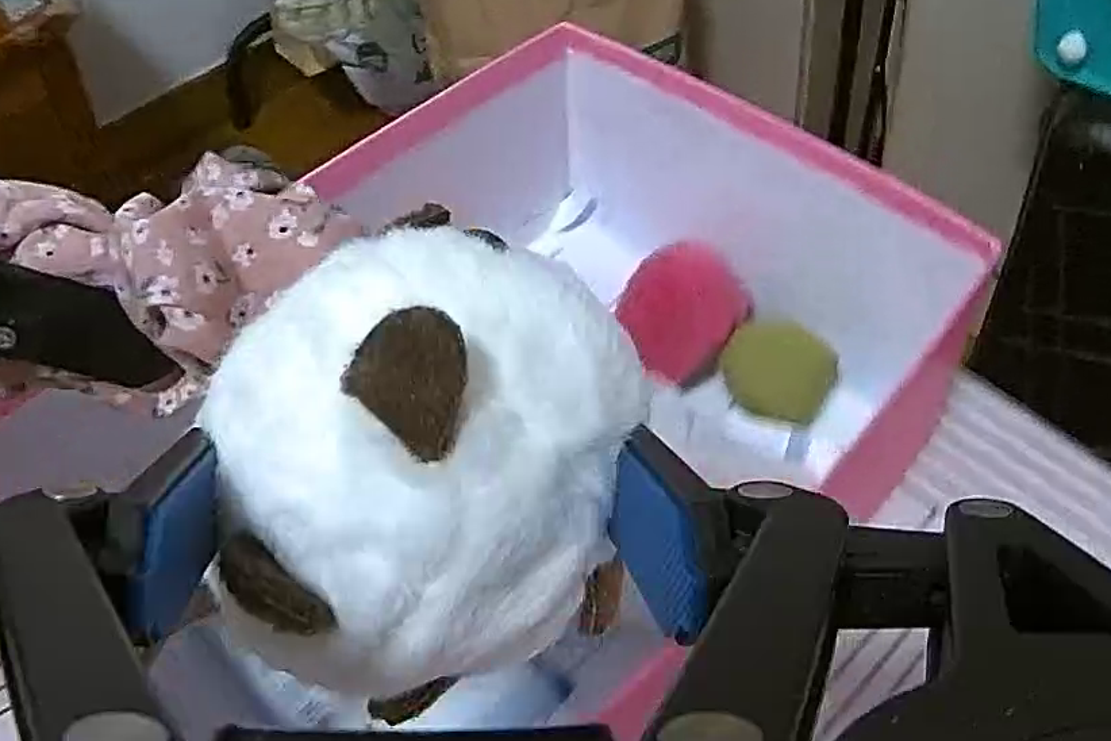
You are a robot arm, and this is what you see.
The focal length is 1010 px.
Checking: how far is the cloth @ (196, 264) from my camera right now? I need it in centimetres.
19.2 cm
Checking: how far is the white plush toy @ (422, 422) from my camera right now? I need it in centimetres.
11.9 cm
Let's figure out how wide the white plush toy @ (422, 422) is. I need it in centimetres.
6.0 cm
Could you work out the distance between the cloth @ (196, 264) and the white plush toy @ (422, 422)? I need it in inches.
3.4 in
